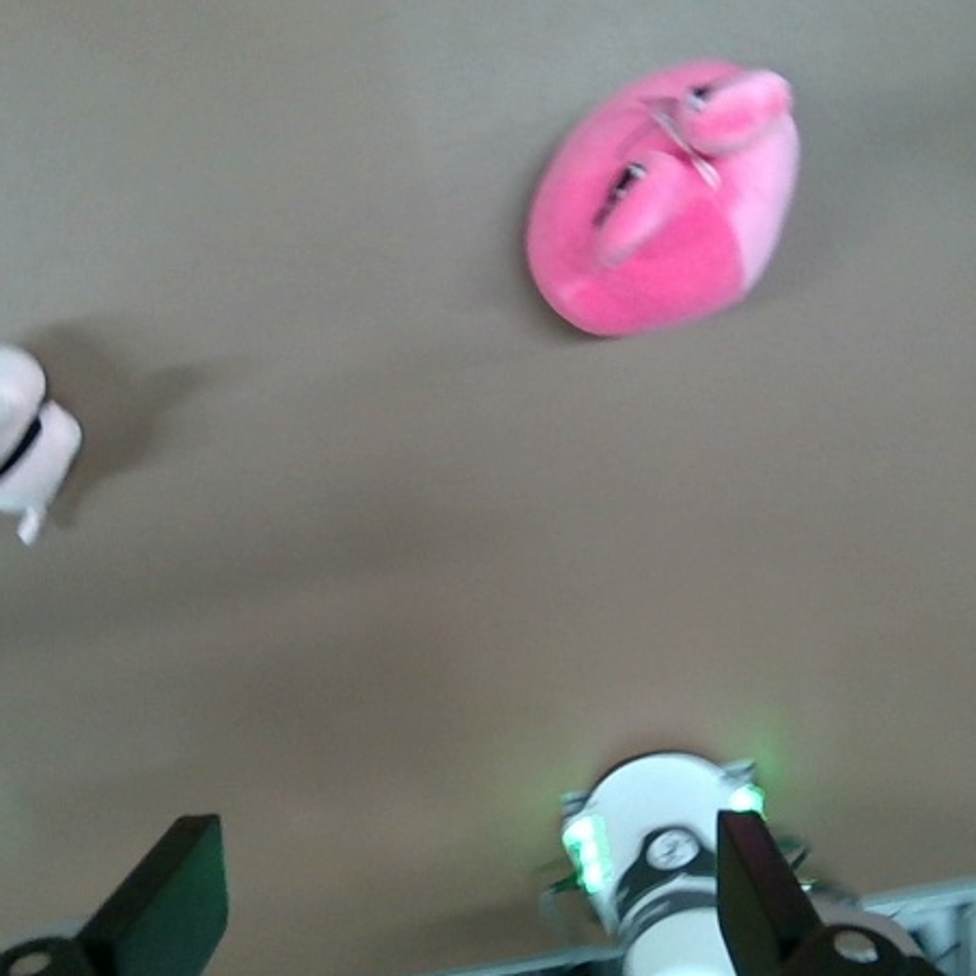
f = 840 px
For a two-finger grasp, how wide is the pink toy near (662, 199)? Best guess: 179 mm.
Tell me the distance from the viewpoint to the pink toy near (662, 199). About 483 mm from the camera.
